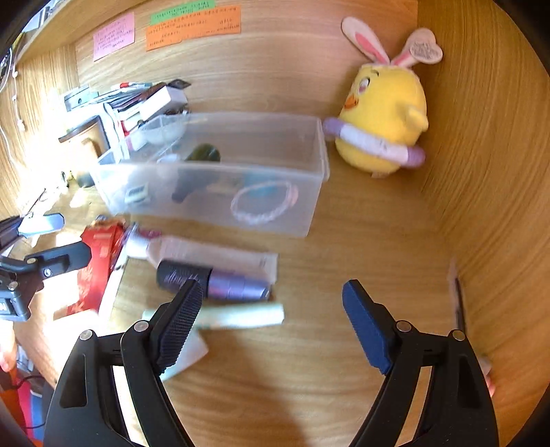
1. whats closer to the camera the point at (315, 131) or the point at (344, 252)
Tell me briefly.
The point at (344, 252), I think.
2. Camera distance of the point at (361, 170)? No need to be exact. Tell me briefly.
Roughly 31 cm from the viewpoint.
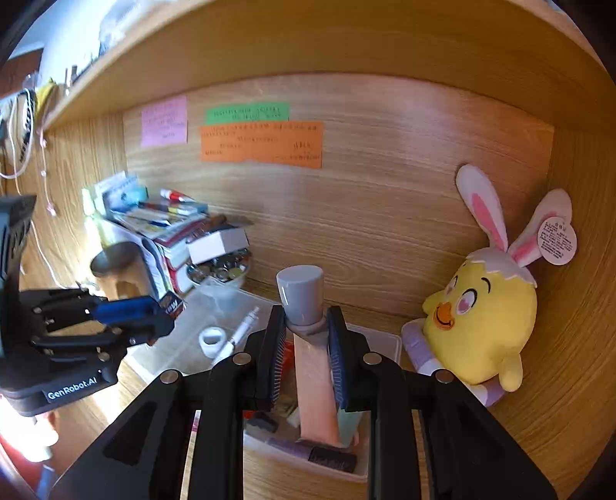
3. whats closer to the camera the point at (239, 66) or the point at (457, 247)
Tell me briefly.
The point at (239, 66), I think.
4. Camera distance of the point at (277, 104)? No need to be exact. Tell me briefly.
Roughly 27 cm from the viewpoint.
